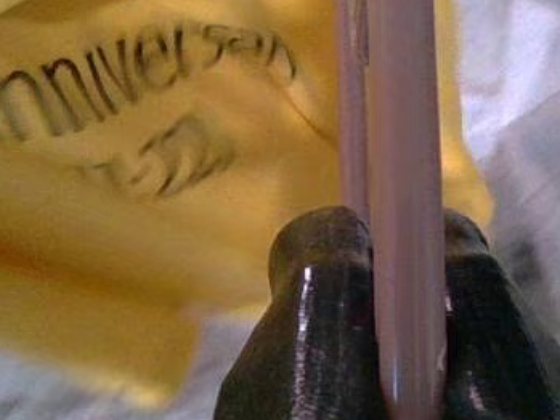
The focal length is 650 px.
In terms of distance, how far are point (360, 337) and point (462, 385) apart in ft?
0.036

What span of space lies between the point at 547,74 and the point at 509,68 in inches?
1.99

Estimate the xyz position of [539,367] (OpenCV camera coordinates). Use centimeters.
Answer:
(2.5, 1.5, 5.9)

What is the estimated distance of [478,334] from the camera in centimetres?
6.2

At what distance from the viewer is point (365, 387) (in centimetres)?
5.9

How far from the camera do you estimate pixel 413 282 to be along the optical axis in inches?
2.48

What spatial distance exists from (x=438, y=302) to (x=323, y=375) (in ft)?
0.045

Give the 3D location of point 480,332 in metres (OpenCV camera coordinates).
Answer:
(0.020, 0.012, 0.062)

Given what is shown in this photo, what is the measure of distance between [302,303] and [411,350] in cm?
1.2

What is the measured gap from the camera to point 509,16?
808 millimetres

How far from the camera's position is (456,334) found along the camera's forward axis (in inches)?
2.49

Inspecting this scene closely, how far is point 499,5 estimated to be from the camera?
32.26 inches

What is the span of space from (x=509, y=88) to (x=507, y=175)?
0.113m

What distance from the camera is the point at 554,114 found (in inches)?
29.18

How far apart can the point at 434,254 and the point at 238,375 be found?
0.075 feet

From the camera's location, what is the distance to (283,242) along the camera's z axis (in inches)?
3.28

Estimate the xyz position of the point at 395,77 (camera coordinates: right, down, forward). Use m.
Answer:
(0.012, -0.014, 0.068)

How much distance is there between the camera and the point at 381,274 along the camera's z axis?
0.213ft
